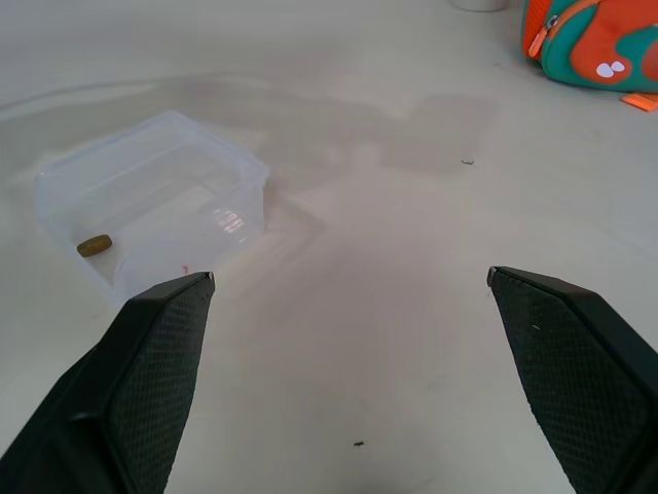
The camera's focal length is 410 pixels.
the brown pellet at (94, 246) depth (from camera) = 0.23 m
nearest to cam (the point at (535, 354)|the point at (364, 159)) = The point at (535, 354)
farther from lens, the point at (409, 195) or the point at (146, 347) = The point at (409, 195)
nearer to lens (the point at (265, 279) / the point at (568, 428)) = The point at (568, 428)
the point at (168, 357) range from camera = 0.07 m
